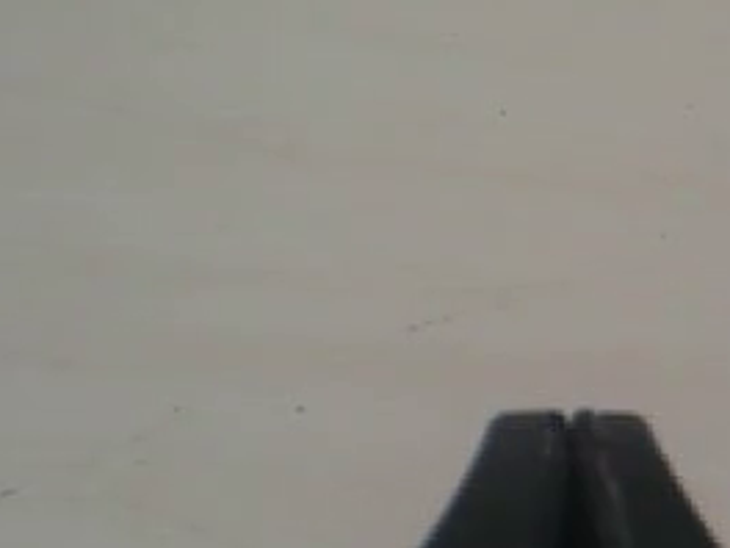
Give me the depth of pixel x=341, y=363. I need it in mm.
Roughly 367mm.

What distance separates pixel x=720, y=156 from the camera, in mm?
Roughly 443mm.

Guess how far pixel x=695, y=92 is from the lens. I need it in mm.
Roughly 471mm.

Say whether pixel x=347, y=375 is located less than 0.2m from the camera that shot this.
No.

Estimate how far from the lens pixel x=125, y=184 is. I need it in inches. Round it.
Roughly 16in.

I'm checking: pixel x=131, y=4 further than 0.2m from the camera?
Yes.

